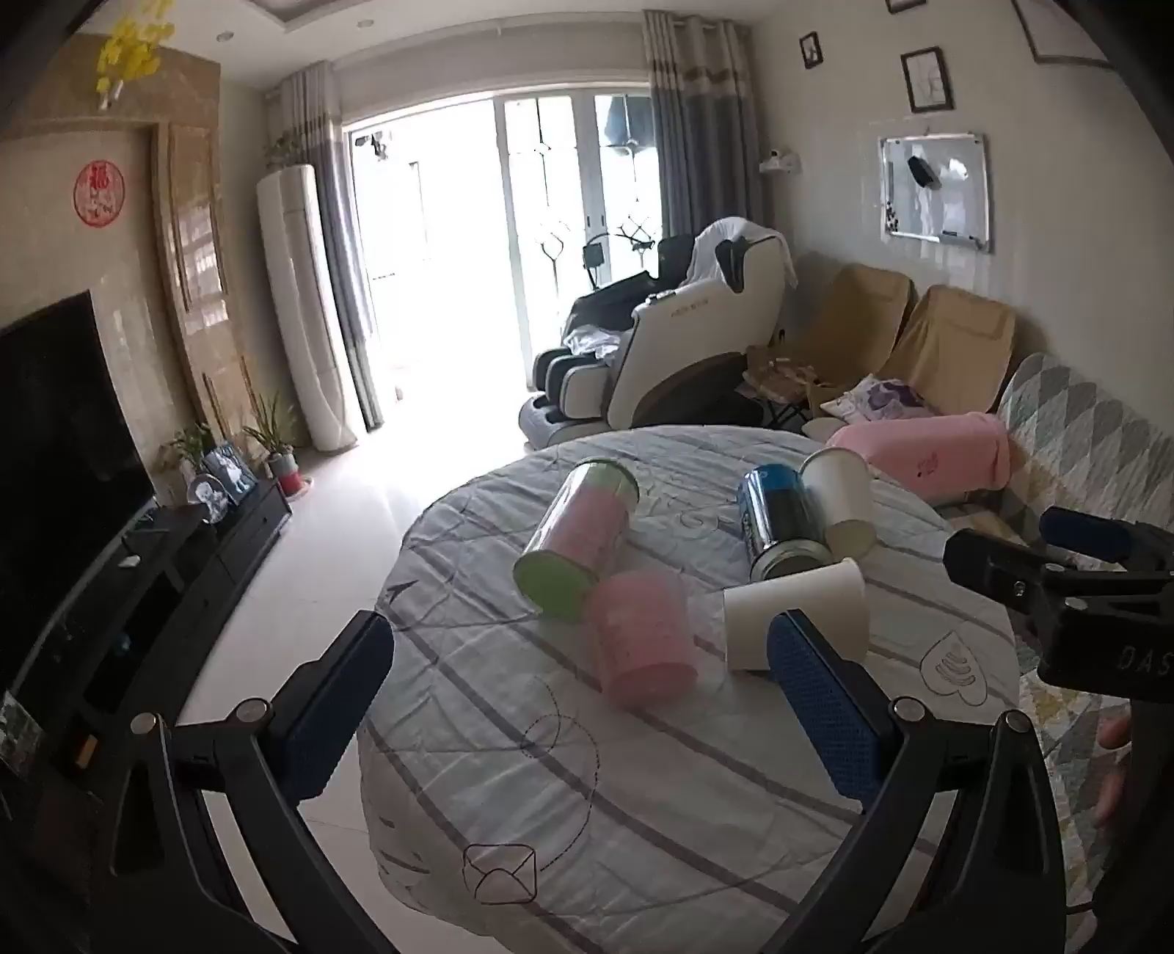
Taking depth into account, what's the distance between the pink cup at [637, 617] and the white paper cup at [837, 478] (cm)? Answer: 22.8
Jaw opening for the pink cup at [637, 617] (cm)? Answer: 5.4
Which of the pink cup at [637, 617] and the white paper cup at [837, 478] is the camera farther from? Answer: white paper cup
